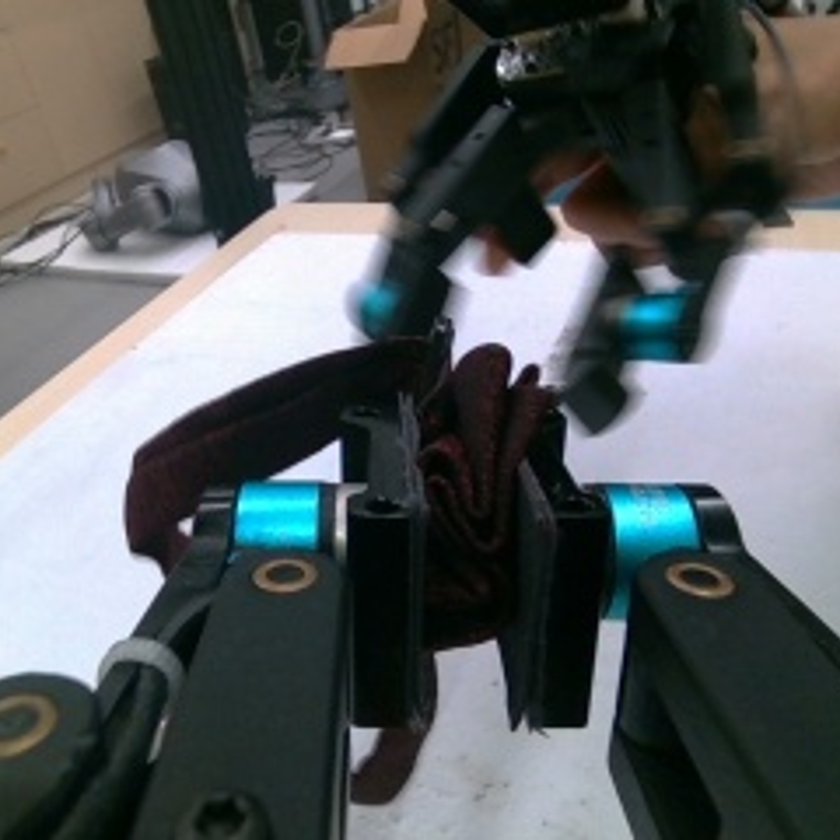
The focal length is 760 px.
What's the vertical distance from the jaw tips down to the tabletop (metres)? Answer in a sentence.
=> The tips are 0.173 m up.
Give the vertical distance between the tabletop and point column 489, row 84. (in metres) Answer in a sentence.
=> It's 0.189 m up.
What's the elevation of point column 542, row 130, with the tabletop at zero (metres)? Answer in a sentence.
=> It's 0.177 m up.
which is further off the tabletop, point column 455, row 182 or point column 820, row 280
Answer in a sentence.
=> Point column 455, row 182 is higher.
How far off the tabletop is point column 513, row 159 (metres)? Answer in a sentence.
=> It's 0.172 m up.
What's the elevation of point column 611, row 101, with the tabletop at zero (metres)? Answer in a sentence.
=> Its height is 0.187 m.
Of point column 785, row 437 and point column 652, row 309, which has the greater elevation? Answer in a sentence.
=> Point column 652, row 309 is higher.
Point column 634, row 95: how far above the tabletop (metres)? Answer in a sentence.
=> Its height is 0.190 m.
